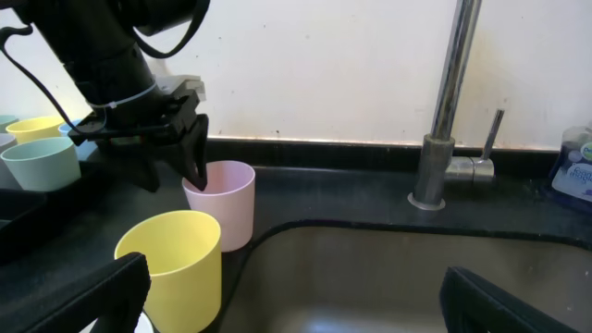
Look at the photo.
(1) If the gripper shifted slightly right, as seen from its camera, would its distance to the yellow cup @ (176, 237) become larger or smaller?
Solution: Larger.
(2) If the robot turned its wrist camera as little as possible so that the faucet @ (442, 167) just slipped out of view, would it turn right or left?
Solution: Left.
(3) Always grabbing the leftmost remaining item in view, which of the yellow cup @ (176, 237) or the faucet @ (442, 167) gets picked second?
Solution: The faucet.
